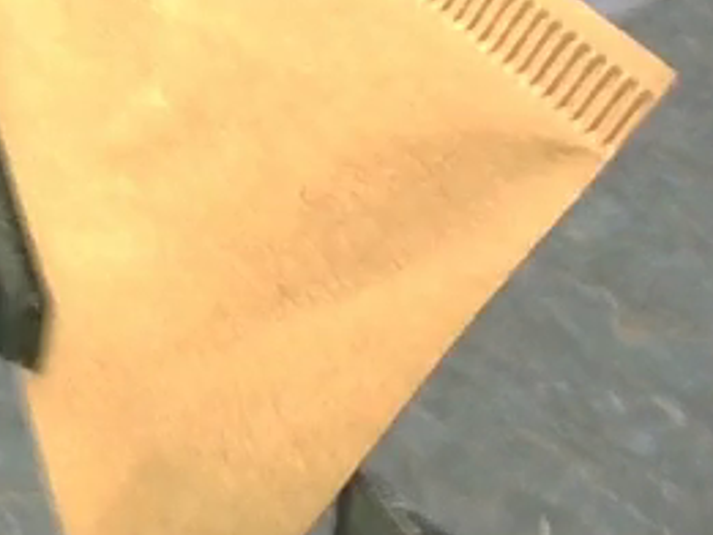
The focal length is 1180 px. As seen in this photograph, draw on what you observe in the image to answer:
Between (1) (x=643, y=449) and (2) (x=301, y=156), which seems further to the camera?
(1) (x=643, y=449)

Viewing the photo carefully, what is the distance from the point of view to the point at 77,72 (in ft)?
0.556

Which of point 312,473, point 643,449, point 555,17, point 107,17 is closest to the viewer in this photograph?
point 555,17

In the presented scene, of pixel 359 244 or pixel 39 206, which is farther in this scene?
pixel 39 206

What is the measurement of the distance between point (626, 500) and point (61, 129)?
48.9 centimetres

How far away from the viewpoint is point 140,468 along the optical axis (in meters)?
0.165

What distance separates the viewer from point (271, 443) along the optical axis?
145 mm

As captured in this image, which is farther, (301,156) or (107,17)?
(107,17)

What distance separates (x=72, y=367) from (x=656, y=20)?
0.782 metres

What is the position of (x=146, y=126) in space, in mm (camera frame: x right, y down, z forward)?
(-29, -19, 159)

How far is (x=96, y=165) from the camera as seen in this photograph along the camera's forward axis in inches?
6.58

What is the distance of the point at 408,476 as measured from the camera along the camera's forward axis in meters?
0.628

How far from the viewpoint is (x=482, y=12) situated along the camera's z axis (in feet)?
0.407

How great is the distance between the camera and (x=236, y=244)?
149 millimetres

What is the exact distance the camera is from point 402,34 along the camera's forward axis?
13.0cm

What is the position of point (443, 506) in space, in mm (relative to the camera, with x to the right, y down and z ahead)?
(43, 123, 611)

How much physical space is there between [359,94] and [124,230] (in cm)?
4.6

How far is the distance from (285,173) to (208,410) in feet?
0.110

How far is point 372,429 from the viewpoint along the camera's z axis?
133 mm

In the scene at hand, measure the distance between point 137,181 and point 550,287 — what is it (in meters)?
0.574

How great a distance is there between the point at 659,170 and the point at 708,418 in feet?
0.644

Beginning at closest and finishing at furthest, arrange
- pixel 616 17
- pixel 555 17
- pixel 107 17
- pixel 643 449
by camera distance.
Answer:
pixel 555 17 < pixel 107 17 < pixel 643 449 < pixel 616 17

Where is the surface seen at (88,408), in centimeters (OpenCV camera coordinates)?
(-4.0, 2.1, 17.3)
